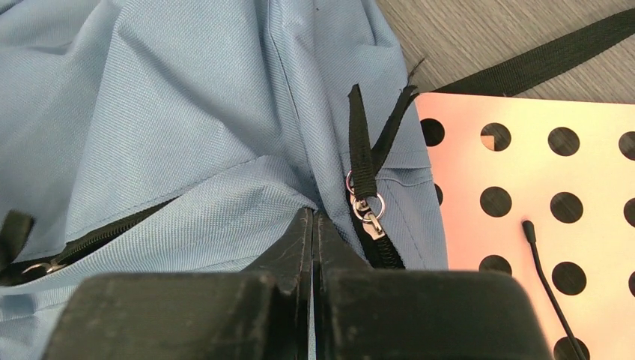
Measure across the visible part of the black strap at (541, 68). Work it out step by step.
Real span ≈ 2.4 cm
Edges: (533, 49), (546, 79)
Apparent span = sqrt((546 - 533)^2 + (79 - 49)^2) = 33 px
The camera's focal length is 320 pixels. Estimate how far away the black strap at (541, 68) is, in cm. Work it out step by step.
Depth = focal length * real span / apparent span = 320 * 2.4 / 33 = 23.3 cm
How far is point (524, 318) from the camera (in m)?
0.031
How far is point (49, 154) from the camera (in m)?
0.172
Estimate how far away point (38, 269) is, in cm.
15.5
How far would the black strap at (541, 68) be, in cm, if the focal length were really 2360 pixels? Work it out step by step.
Depth = focal length * real span / apparent span = 2360 * 2.4 / 33 = 171.6 cm
